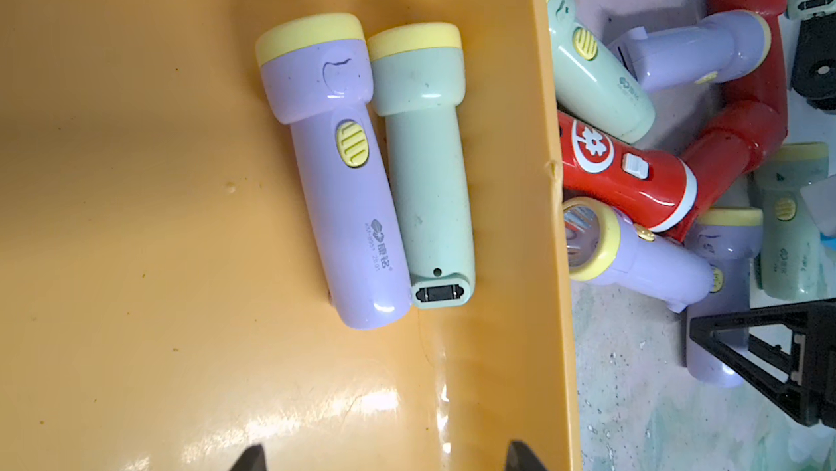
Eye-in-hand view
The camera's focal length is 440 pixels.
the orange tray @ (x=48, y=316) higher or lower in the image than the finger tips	higher
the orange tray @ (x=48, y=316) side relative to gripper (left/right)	left
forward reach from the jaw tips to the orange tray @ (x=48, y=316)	0.07 m
